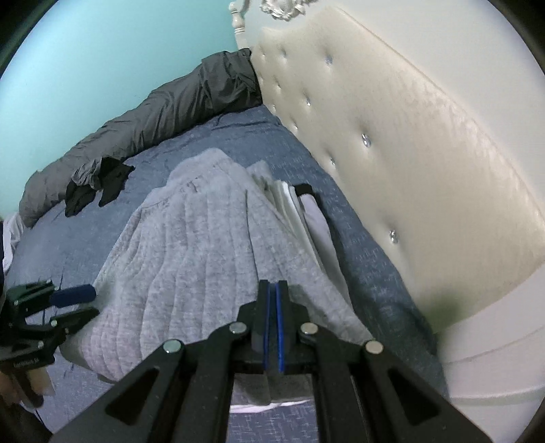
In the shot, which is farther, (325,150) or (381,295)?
(325,150)

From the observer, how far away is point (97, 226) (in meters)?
0.508

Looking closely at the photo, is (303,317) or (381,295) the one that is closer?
(303,317)

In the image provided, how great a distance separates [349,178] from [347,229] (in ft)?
0.280

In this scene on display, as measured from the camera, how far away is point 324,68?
0.248 metres

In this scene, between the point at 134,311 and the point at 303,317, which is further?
the point at 134,311

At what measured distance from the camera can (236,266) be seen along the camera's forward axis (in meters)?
0.135

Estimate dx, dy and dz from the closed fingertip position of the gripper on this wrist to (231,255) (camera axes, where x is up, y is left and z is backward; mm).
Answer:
(21, 30, -13)

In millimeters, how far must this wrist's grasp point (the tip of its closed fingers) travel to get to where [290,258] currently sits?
22

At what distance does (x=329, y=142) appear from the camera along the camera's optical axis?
0.345 m

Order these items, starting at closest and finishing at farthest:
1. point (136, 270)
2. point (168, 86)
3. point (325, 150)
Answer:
point (136, 270)
point (325, 150)
point (168, 86)

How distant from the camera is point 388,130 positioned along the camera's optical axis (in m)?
0.188

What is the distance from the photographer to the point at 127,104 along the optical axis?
0.762 meters

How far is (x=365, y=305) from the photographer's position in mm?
231

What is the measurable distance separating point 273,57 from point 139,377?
63.4cm

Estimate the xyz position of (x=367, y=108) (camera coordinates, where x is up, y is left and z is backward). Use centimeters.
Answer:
(15.2, -11.6, -20.5)

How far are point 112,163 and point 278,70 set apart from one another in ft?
2.608

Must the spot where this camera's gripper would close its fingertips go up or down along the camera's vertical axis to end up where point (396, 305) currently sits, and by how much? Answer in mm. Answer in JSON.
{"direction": "down", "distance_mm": 57}

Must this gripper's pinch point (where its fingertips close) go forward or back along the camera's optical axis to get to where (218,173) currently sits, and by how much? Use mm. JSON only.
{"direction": "forward", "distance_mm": 71}

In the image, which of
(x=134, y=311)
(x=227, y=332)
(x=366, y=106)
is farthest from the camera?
(x=366, y=106)

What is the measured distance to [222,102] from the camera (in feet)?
2.214

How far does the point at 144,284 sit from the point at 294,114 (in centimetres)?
48.9

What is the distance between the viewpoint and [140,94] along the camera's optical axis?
0.758m

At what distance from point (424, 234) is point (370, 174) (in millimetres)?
114

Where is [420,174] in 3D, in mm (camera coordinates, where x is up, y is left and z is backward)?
(58, -148, -167)

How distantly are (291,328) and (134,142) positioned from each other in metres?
0.977

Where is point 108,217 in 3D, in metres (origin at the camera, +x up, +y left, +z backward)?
(0.046, 0.533, -0.520)
